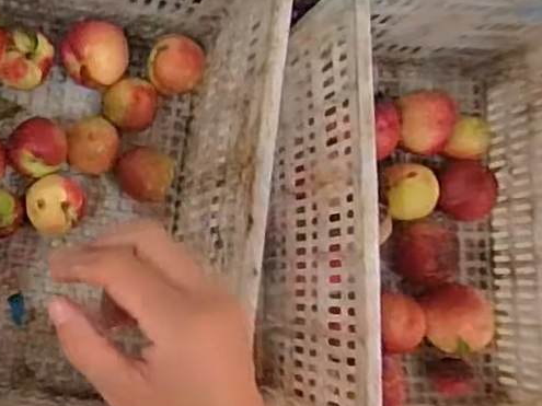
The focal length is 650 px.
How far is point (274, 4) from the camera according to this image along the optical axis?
1.973 feet

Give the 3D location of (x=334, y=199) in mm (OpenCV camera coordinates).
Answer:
(54, -3, 687)

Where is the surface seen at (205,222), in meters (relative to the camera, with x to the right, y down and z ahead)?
(-0.070, 0.020, 0.669)

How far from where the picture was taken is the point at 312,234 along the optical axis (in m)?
0.73

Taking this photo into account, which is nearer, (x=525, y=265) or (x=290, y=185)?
(x=290, y=185)

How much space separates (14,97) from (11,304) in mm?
253

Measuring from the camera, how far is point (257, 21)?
2.086ft

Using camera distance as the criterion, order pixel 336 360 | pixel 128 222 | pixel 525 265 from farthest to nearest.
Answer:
pixel 525 265, pixel 128 222, pixel 336 360

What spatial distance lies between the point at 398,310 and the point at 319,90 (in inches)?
11.44

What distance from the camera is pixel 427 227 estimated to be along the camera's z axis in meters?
0.87

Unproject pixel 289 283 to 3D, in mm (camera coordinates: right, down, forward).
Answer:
(14, 92, 769)

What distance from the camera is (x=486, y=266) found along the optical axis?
3.163 feet

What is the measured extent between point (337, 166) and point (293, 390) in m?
0.25

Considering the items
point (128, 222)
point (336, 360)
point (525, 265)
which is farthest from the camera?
point (525, 265)

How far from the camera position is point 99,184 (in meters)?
0.77

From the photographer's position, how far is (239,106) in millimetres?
637

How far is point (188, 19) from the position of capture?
745 mm

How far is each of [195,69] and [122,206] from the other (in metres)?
0.18

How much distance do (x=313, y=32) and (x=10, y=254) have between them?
0.42 meters

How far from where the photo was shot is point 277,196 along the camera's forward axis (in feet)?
2.67

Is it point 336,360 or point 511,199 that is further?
point 511,199

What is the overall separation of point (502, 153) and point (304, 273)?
35.9 centimetres
